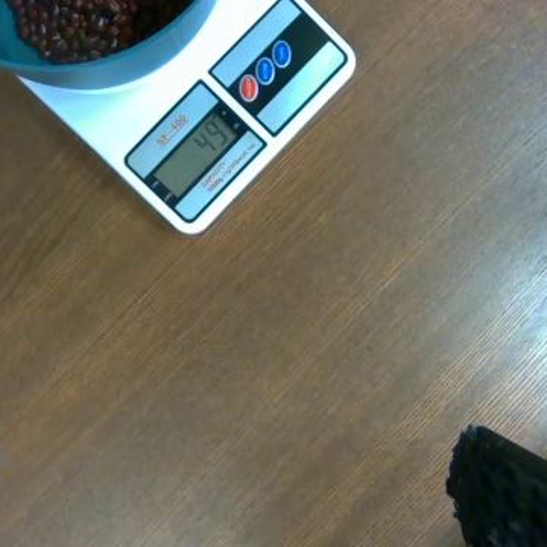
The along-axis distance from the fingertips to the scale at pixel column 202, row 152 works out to 22.7 centimetres.
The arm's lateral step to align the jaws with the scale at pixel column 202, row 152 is 1.7 centimetres to the left.
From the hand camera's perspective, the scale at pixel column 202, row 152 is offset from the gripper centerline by 0.8 centimetres up.
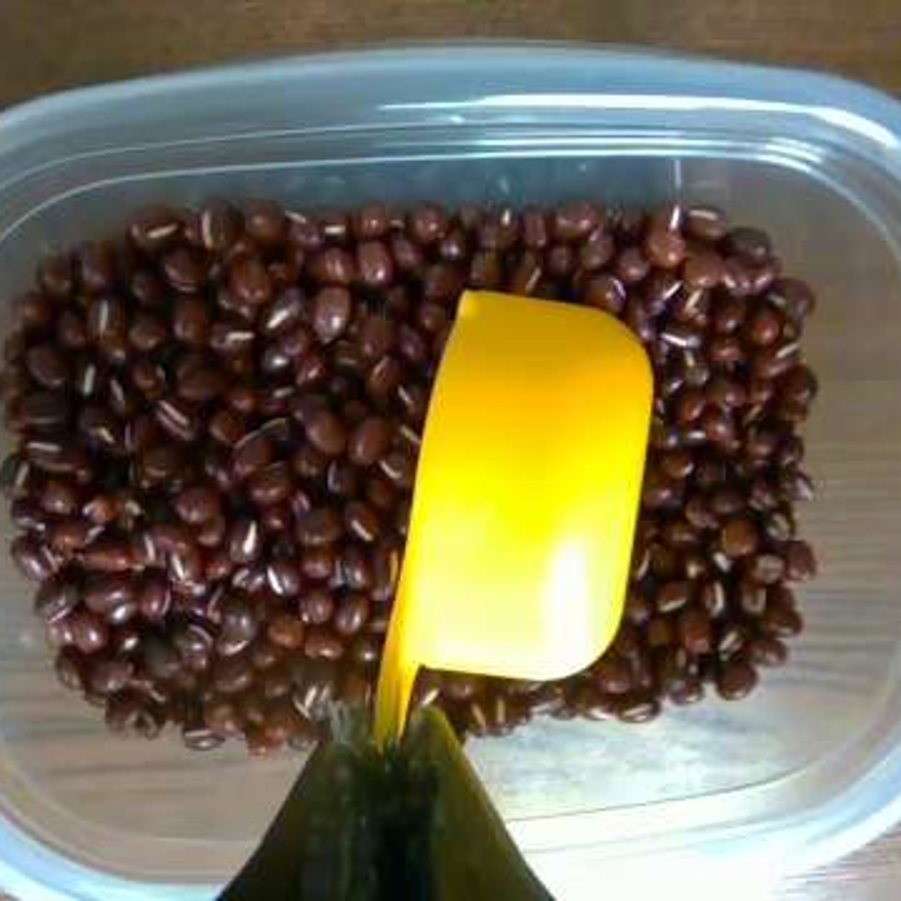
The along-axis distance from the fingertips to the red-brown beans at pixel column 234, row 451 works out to 4.1 centimetres.
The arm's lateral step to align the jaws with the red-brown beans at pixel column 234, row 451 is 2.5 centimetres to the left.
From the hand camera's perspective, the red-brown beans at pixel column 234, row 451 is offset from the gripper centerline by 1.9 centimetres up.
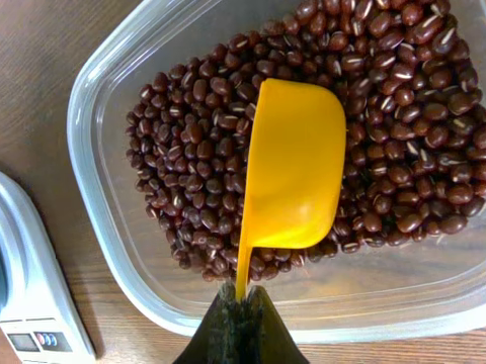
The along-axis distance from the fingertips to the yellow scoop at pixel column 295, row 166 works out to 2.1 centimetres.
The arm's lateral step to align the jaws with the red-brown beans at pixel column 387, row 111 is 4.7 centimetres to the right.
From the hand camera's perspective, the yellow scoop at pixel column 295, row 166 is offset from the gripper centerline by 3.4 centimetres up.
